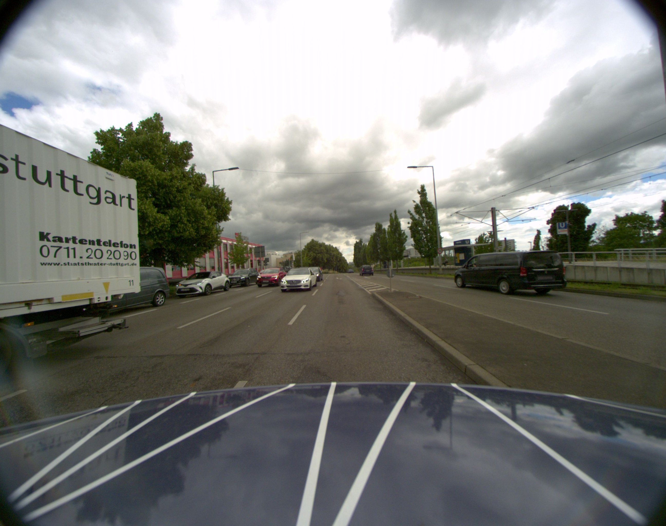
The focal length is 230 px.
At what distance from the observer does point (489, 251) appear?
44.2 meters

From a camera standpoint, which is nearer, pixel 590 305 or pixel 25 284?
pixel 25 284

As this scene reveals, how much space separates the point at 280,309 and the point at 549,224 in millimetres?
53545

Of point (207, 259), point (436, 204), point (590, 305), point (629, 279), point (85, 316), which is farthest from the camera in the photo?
point (207, 259)

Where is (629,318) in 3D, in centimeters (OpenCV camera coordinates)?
(774, 138, 613)

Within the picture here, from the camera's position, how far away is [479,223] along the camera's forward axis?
25862mm

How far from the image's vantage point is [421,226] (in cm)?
2597

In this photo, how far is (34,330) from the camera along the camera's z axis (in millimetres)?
4216

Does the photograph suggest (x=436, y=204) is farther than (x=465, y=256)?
No

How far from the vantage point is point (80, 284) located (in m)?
4.24

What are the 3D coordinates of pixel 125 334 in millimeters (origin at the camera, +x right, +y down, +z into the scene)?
(-4591, 1505, 5142)

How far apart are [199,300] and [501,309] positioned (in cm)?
1375

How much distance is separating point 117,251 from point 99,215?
77 cm

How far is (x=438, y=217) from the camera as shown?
23.4 metres

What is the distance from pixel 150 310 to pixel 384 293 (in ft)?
34.9

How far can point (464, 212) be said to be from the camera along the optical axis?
2574 centimetres

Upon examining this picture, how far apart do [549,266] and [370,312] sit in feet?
21.5

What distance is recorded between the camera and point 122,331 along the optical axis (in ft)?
16.8

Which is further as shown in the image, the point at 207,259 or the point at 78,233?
the point at 207,259

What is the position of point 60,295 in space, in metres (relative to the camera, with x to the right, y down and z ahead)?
(-4.58, 0.49, 3.91)

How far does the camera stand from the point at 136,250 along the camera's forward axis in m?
5.37

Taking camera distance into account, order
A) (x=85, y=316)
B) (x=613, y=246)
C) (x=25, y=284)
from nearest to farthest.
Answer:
(x=25, y=284) → (x=85, y=316) → (x=613, y=246)

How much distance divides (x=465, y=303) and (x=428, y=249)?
17576 millimetres
